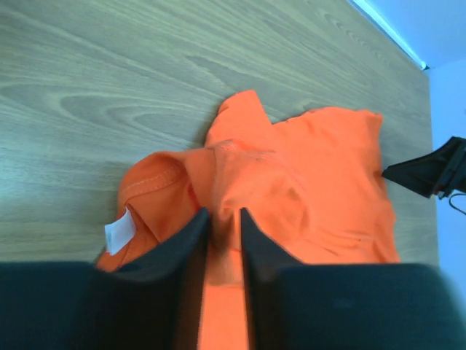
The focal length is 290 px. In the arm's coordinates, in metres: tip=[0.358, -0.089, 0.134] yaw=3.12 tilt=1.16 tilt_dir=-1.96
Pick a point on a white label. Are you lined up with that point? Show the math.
White label: pixel (120, 231)
Where the gripper would land if it went straight down: (159, 213)
Error right in the image ~ -0.019 m
Error up in the image ~ -0.013 m
Image right, in the arm's axes = (cos(yaw), sin(yaw)) = (cos(3.12), sin(3.12)) = (-1.000, 0.022)
Image up, in the arm's axes = (-sin(yaw), cos(yaw)) = (-0.022, -1.000)
Move = error right * image right + error up * image up = -0.019 * (-1.000, 0.022) + (-0.013) * (-0.022, -1.000) = (0.019, 0.013) m
Goal = tip + move = (0.358, -0.089) + (0.019, 0.013) = (0.377, -0.076) m
Length of the move = sqrt(0.019**2 + 0.013**2) = 0.023 m
Lined up (within 0.02 m)? 0.023 >= 0.02, so no
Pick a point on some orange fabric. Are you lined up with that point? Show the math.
Orange fabric: pixel (304, 173)
Where the gripper would land if it went straight down: (159, 213)
Error right in the image ~ 0.220 m
Error up in the image ~ 0.055 m
Image right, in the arm's axes = (cos(yaw), sin(yaw)) = (cos(3.12), sin(3.12)) = (-1.000, 0.022)
Image up, in the arm's axes = (-sin(yaw), cos(yaw)) = (-0.022, -1.000)
Move = error right * image right + error up * image up = 0.220 * (-1.000, 0.022) + 0.055 * (-0.022, -1.000) = (-0.221, -0.050) m
Goal = tip + move = (0.358, -0.089) + (-0.221, -0.050) = (0.137, -0.139) m
Length of the move = sqrt((-0.221)**2 + (-0.050)**2) = 0.227 m
Lined up (within 0.02 m)? 0.227 >= 0.02, so no
